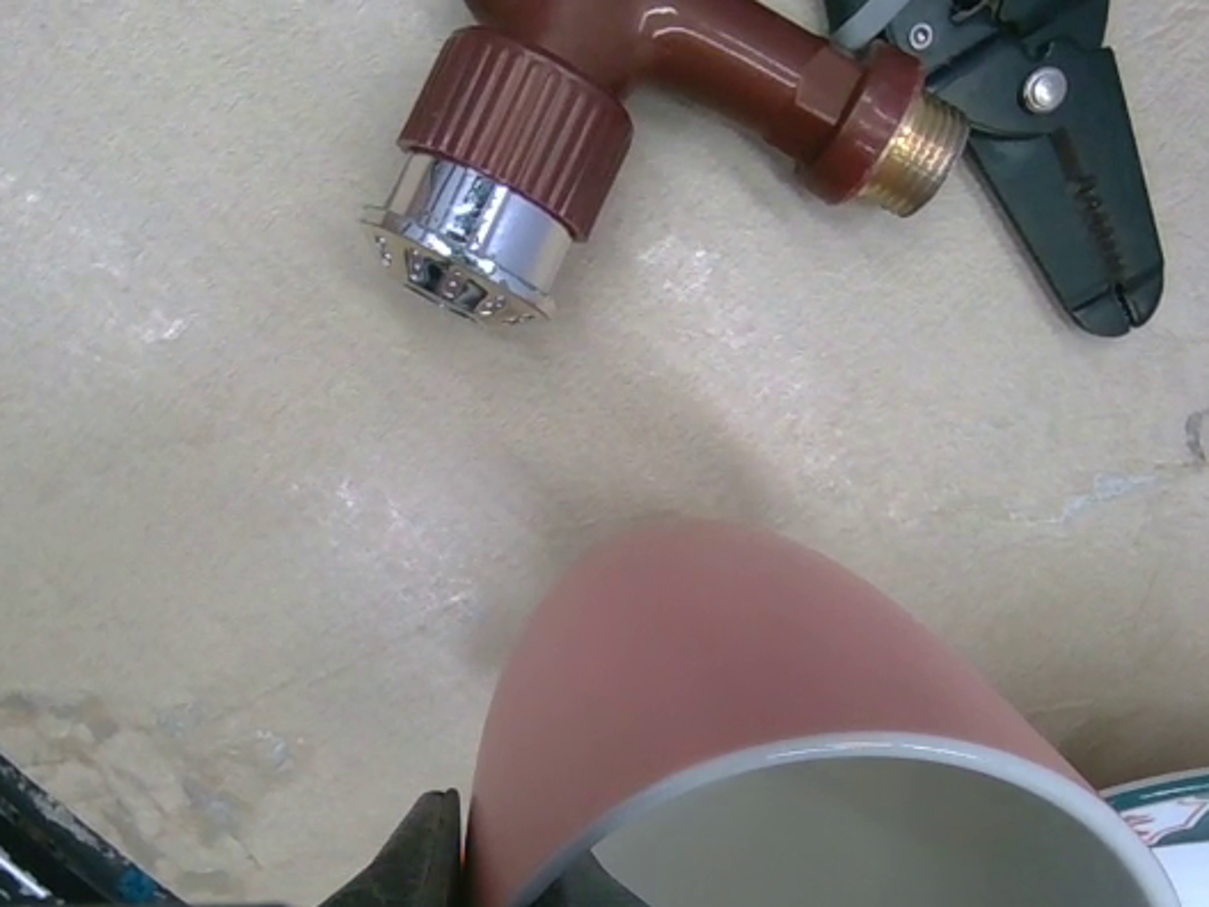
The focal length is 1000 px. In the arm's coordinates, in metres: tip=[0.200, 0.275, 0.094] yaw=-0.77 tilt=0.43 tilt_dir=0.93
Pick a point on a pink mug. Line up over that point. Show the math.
Pink mug: pixel (713, 665)
Where the gripper would land: (516, 606)
Gap right in the image ≈ 0.027 m
Gap up in the image ≈ 0.033 m (measured in the arm's xy plane; from this camera angle, the point appears below the landing spot)
Image right, in the arm's axes = (cos(yaw), sin(yaw)) = (cos(-0.77), sin(-0.77)) = (0.718, -0.696)
Image up, in the arm's axes = (-sin(yaw), cos(yaw)) = (0.696, 0.718)
Move = gap right × image right + gap up × image up = 0.027 × (0.718, -0.696) + 0.033 × (0.696, 0.718) = (0.042, 0.005) m
Target = tip + move = (0.200, 0.275) + (0.042, 0.005) = (0.242, 0.280) m
Length of the move = √(0.042² + 0.005²) = 0.042 m
Lined up already (within 0.02 m)? 0.042 ≥ 0.02, so no
